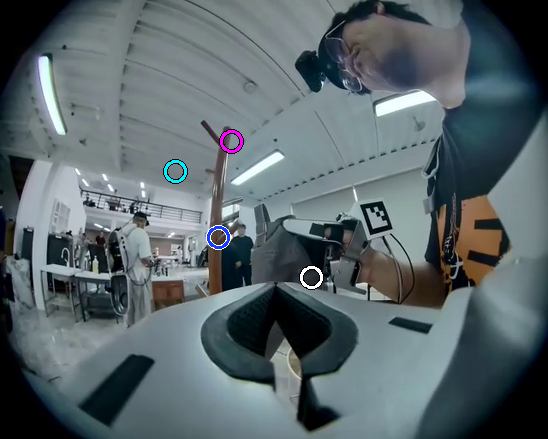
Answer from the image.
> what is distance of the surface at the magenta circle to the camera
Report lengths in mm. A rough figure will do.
roughly 1855 mm
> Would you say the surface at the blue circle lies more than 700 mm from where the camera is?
no
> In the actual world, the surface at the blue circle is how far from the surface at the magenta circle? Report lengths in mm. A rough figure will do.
roughly 2086 mm
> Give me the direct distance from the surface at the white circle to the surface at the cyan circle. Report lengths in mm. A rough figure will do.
roughly 3342 mm
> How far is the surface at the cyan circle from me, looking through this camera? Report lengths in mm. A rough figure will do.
roughly 2377 mm
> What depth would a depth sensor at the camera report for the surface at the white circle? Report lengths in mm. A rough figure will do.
roughly 213 mm
